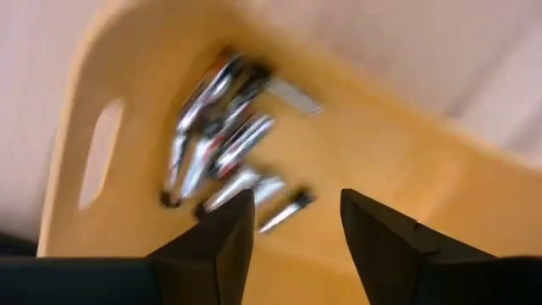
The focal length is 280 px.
What is the depth value of the point at (456, 128)? 17.0 centimetres
Tell me how far into the scene the point at (355, 244) sits, measured from the camera. 9.0 centimetres
Find the distance between the point at (399, 201) and the point at (355, 244). 11.8 centimetres
Is the separation between the point at (341, 179) and the camera under 10 centimetres? Return a boolean. false
How far is the point at (245, 124) away from the point at (437, 98)? 11.5 centimetres
Which is nearer in depth, the point at (245, 124) or the point at (399, 201)? the point at (245, 124)
Work out how far the point at (506, 119) is from the camera's viewpoint. 16.9 centimetres
Is the point at (437, 98) less than 8.6 centimetres out from the lens? Return a boolean. false
